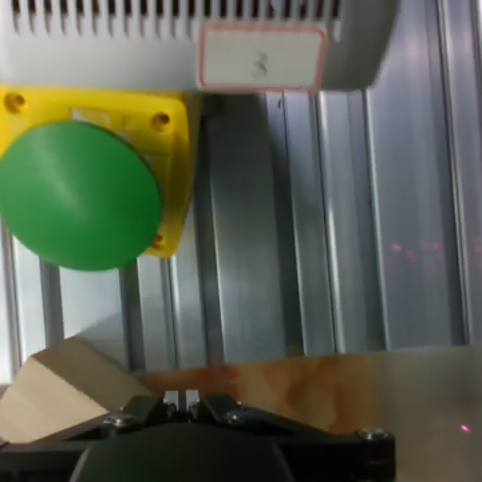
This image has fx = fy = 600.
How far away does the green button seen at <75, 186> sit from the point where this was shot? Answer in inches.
8.0

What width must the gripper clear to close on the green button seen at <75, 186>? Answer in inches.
2.3

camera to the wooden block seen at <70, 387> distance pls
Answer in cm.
23.1

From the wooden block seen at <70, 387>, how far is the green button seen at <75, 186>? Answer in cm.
8.0

